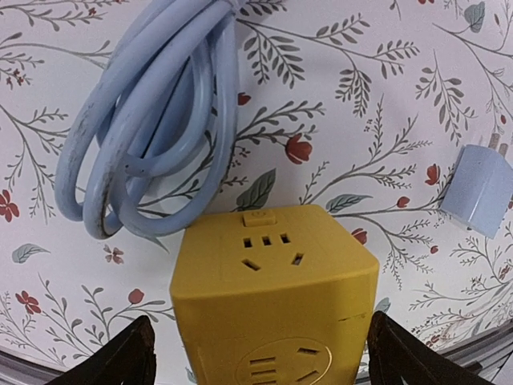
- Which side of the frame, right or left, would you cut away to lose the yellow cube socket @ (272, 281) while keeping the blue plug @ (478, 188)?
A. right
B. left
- B
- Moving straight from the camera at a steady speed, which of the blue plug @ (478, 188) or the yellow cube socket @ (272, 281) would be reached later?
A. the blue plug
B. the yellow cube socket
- A
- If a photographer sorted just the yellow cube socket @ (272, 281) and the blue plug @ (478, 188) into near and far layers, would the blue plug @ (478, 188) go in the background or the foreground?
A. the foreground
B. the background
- B
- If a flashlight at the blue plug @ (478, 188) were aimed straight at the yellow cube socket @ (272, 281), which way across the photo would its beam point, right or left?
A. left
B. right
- A
